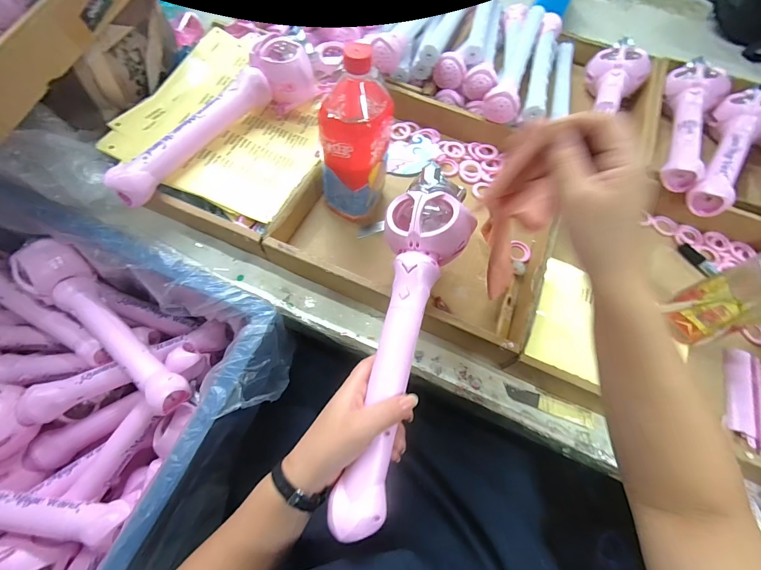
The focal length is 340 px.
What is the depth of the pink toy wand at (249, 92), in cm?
48.8
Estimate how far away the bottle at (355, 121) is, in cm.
44.5
